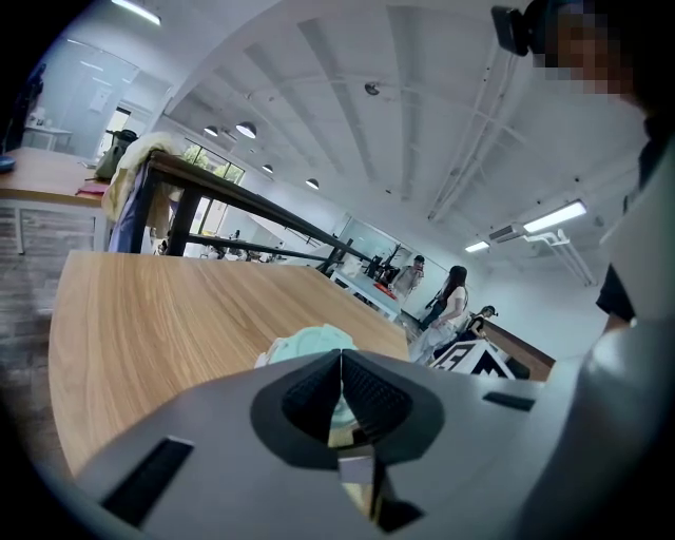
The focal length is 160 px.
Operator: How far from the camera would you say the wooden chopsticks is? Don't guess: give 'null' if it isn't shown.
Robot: null
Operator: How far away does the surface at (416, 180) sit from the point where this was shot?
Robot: 368 cm
